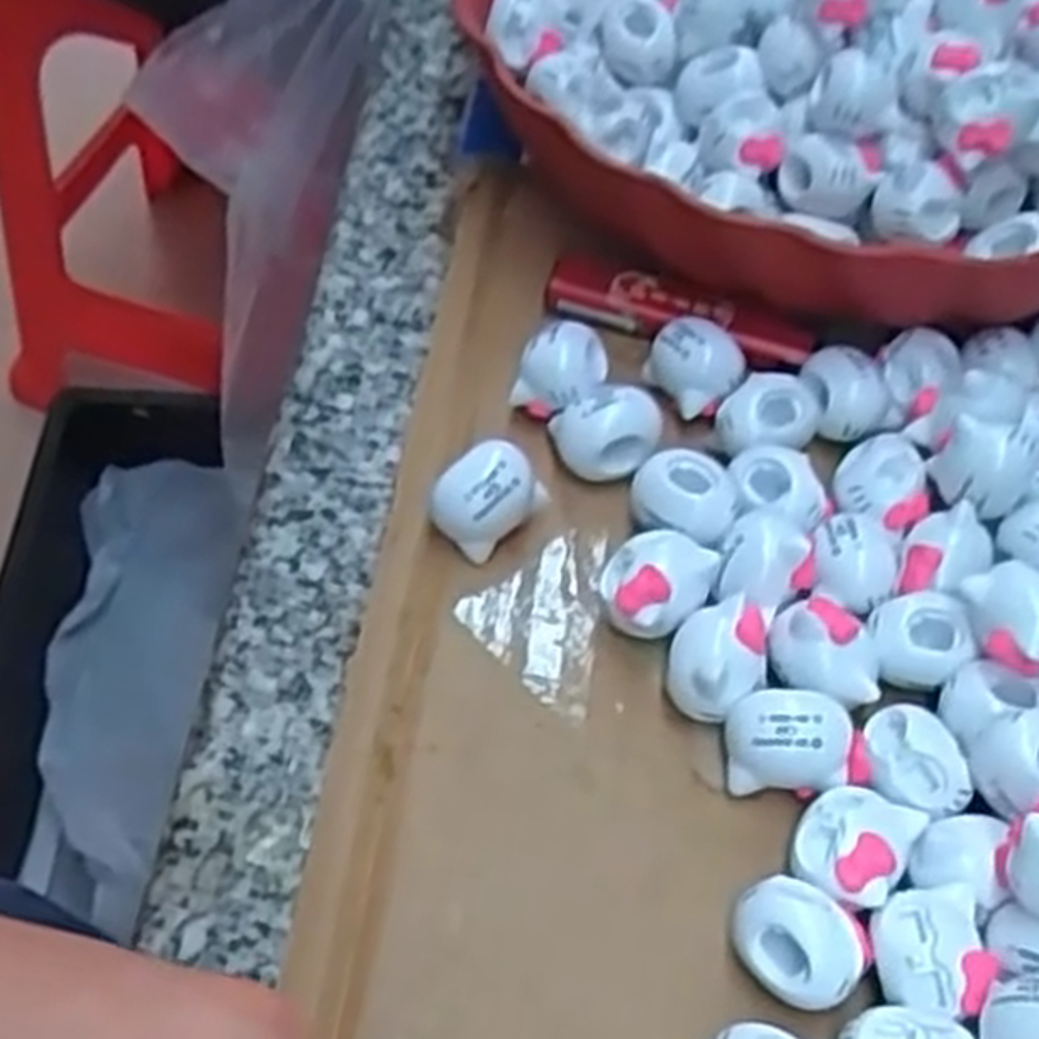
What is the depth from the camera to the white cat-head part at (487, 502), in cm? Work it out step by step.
Edge pixels: (441, 537), (527, 455)
True size parallel to the image plane ≈ 2.8 cm
Apparent size = √((527 − 441)² + (537 − 455)²) = 119 px
Focal length ≈ 1340 px
Distance from the camera = focal length × true size / apparent size = 1340 × 2.8 / 119 = 31.5 cm
